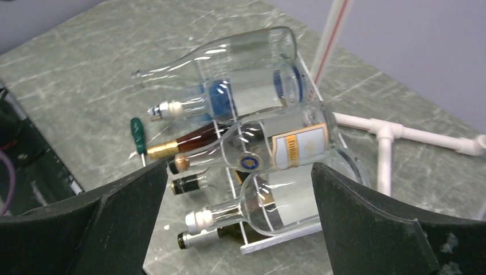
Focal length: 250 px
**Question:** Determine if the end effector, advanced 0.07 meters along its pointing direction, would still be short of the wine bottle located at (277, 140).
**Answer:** yes

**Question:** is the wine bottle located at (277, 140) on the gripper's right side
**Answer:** yes

